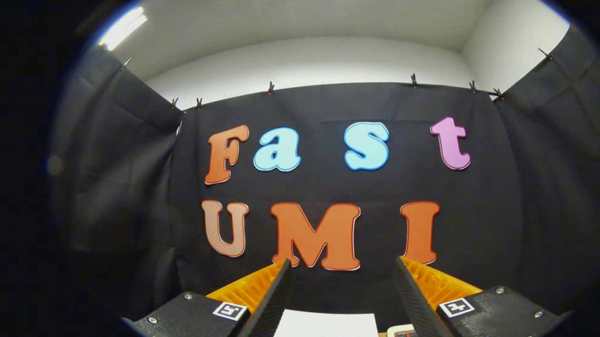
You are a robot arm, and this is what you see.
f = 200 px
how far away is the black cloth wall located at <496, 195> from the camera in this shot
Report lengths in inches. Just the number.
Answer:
20.9
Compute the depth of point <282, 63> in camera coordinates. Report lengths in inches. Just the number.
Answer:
69.9
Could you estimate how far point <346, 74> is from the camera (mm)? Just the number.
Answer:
1603
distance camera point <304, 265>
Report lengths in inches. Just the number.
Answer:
26.4
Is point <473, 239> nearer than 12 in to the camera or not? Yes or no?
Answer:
no
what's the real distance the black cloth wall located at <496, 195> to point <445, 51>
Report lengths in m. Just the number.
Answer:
2.164
